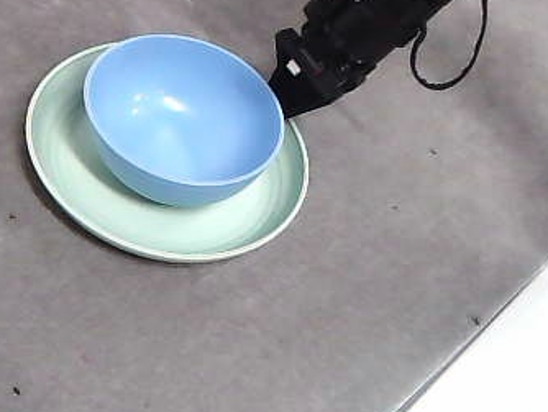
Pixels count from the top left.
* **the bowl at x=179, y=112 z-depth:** 22.1 inches.
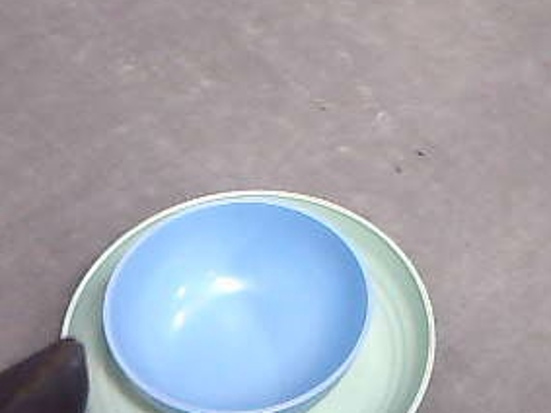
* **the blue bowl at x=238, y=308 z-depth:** 21.0 inches.
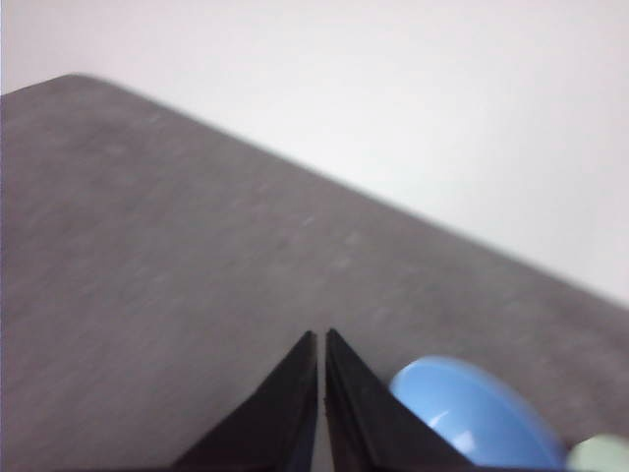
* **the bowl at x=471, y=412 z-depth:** 13.5 inches.
